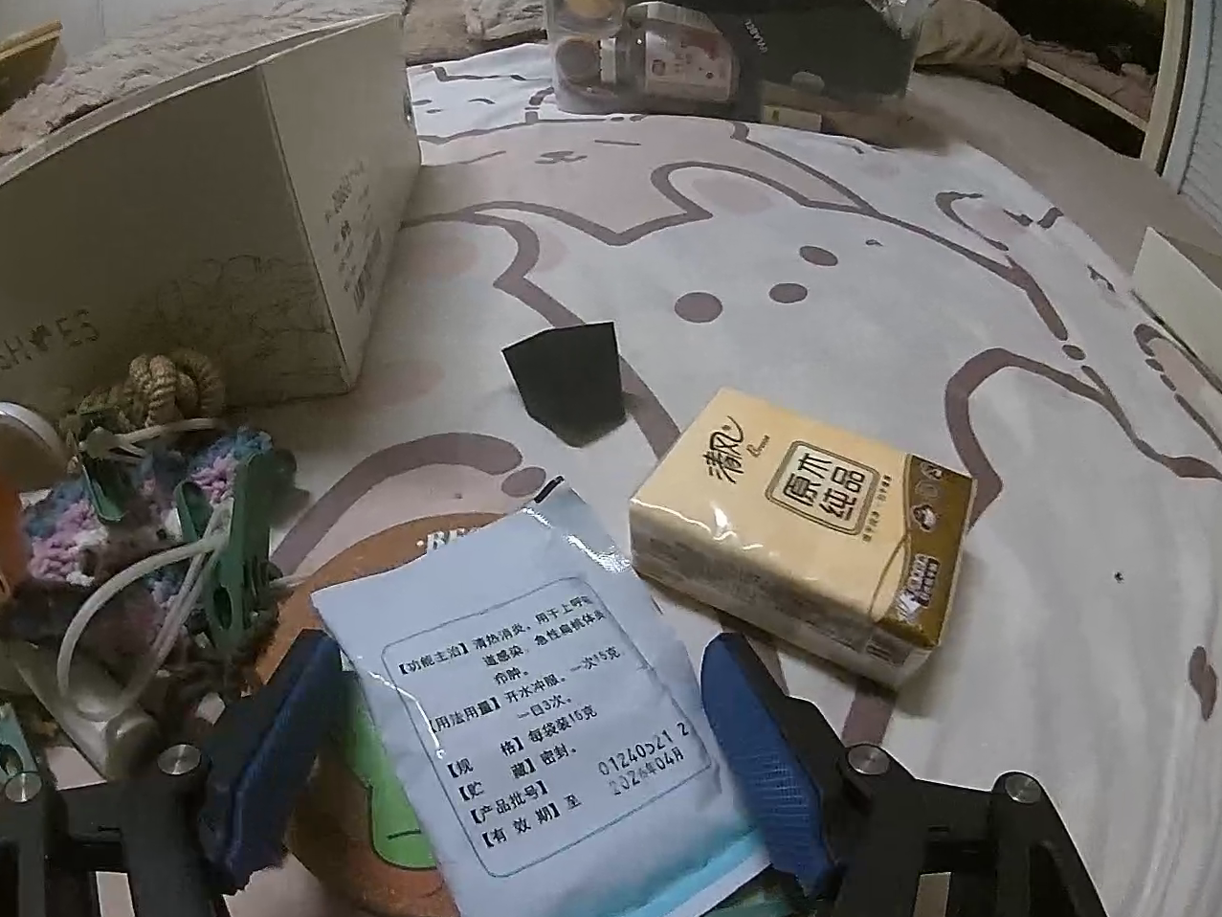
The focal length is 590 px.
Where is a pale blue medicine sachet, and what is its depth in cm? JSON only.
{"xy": [548, 739], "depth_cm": 9.7}
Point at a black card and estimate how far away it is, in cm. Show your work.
Position in the image: (567, 385)
Edge pixels: (555, 328), (583, 447)
Size in the image = √((583 − 555)² + (447 − 328)²) = 122 px
Actual size ≈ 3.7 cm
Depth = focal length × actual size ÷ size in the image = 590 × 3.7 ÷ 122 = 17.9 cm
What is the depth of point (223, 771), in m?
0.066
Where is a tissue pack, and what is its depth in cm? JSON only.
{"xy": [807, 528], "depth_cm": 11.1}
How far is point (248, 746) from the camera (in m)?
0.072
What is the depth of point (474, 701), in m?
0.102
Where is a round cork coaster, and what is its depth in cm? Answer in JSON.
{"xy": [366, 863], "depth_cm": 9.2}
